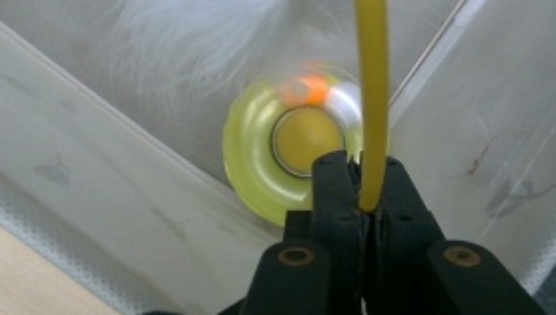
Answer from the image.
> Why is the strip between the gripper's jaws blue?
The strip between the jaws isn't blue; it is yellow.
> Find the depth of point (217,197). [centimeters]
27.7 cm.
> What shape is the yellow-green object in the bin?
It is round, with a circular centre.
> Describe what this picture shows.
A black gripper with a yellow strip between its jaws is over a pale bin holding a yellow-green ring-like object and something white and fluffy.
